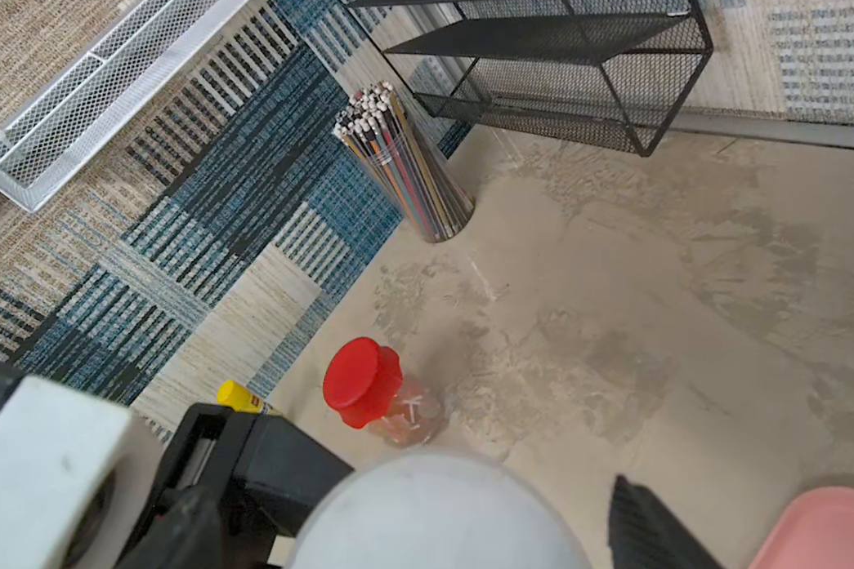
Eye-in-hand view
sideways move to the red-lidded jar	left 4 centimeters
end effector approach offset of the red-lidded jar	29 centimeters
